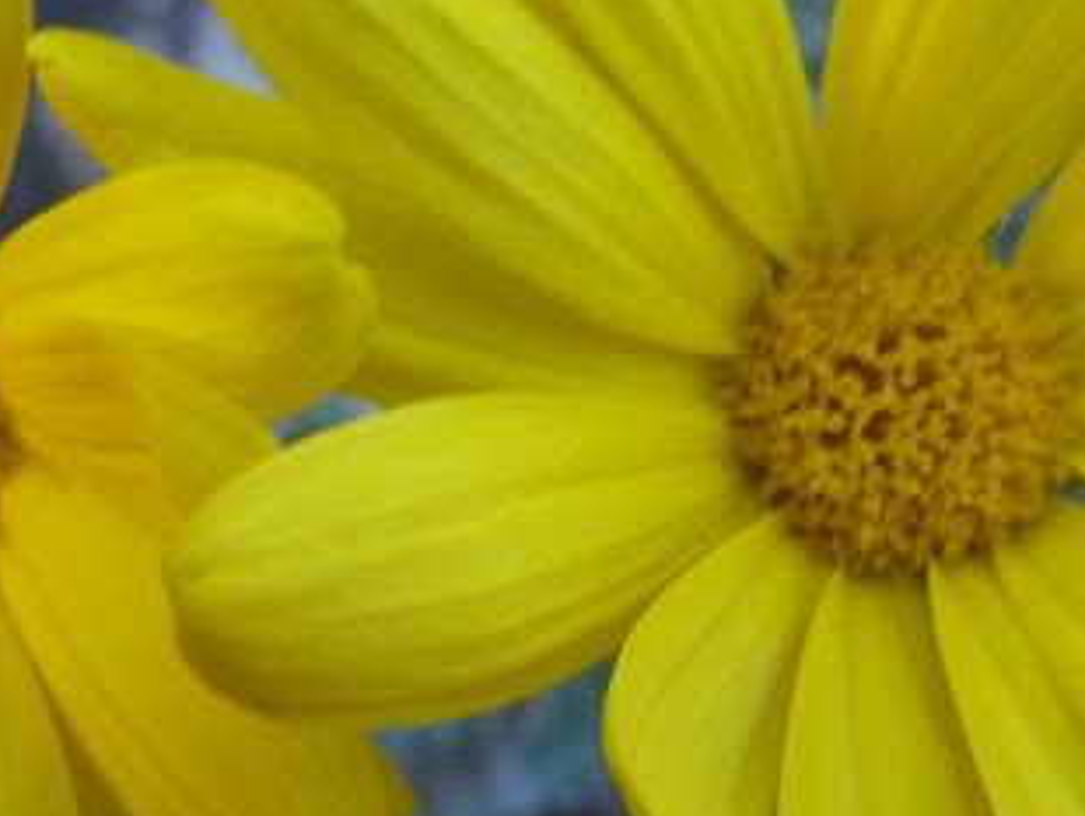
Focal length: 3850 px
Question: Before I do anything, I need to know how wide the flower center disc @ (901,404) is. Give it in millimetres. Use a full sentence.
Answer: The physical width of the flower center disc @ (901,404) comes out to 13 millimetres.

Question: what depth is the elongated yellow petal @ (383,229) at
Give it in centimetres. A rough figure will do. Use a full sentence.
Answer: From the viewpoint of this photo, the elongated yellow petal @ (383,229) is 14 centimetres away.

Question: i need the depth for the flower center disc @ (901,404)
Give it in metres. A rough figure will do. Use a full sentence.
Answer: The range from the camera to the flower center disc @ (901,404) is 0.15 metres.

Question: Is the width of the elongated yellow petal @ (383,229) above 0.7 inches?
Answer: no

